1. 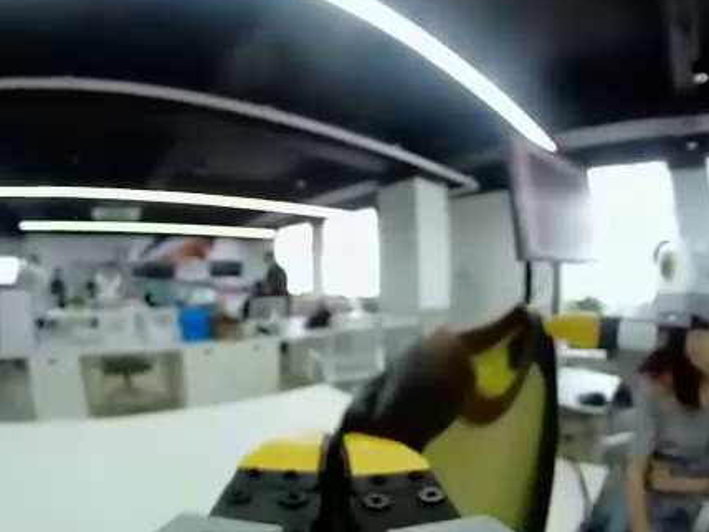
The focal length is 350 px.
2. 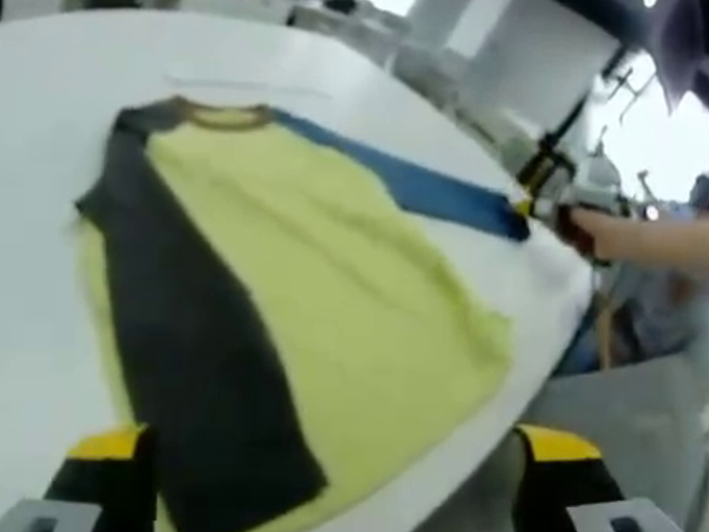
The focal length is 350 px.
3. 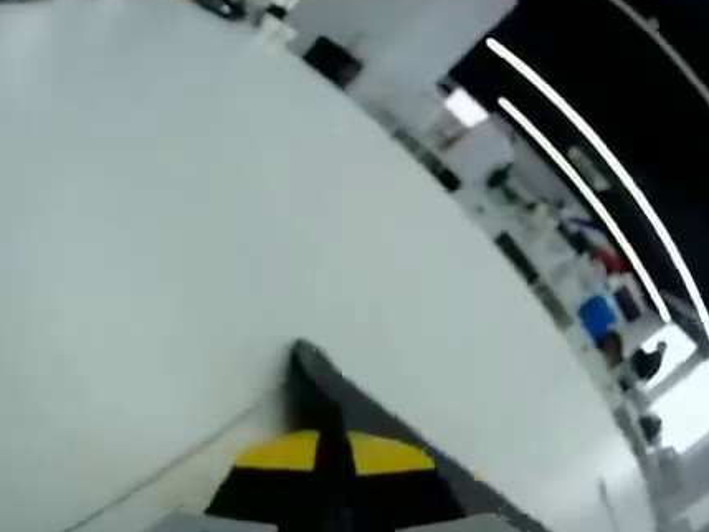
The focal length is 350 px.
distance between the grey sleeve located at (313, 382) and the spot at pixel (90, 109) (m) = 0.23
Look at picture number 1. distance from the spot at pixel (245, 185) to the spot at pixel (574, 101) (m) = 4.70
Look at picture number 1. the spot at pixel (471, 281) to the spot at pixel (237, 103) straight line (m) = 4.31
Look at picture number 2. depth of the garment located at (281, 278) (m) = 0.26
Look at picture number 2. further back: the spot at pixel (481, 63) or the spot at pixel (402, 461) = spot at pixel (481, 63)
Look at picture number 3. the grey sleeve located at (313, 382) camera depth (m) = 0.15
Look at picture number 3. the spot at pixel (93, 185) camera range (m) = 0.14
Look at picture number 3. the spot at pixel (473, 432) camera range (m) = 0.22
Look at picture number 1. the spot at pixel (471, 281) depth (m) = 5.43
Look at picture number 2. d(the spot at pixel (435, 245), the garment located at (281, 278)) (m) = 0.20
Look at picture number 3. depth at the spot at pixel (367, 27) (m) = 2.18
